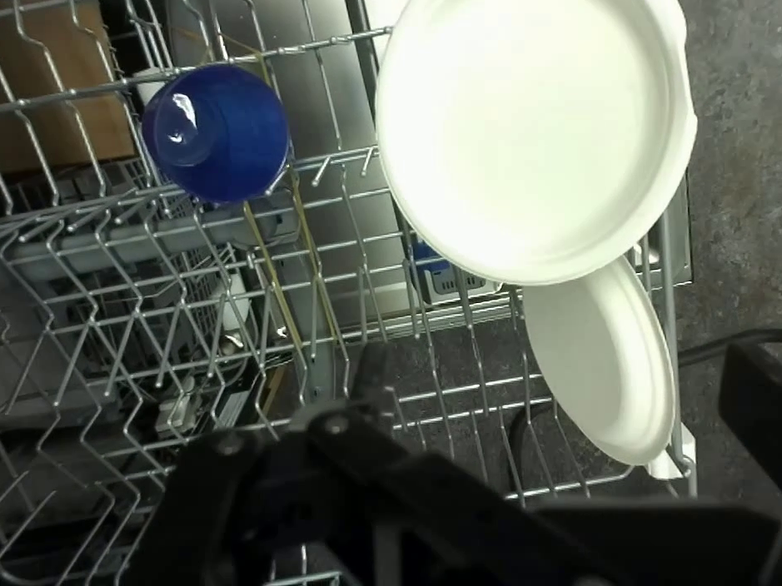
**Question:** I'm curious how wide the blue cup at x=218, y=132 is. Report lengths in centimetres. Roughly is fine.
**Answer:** 8 cm

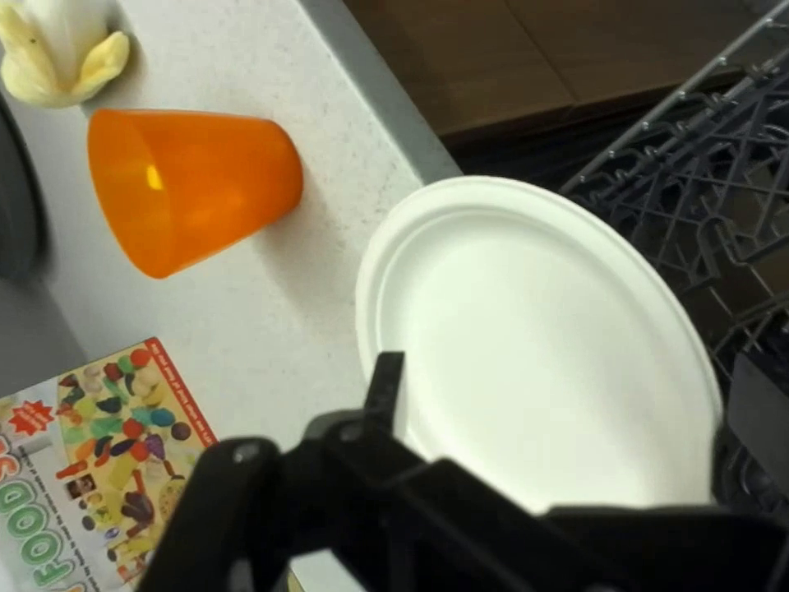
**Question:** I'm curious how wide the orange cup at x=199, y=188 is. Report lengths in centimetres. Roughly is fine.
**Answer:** 7 cm

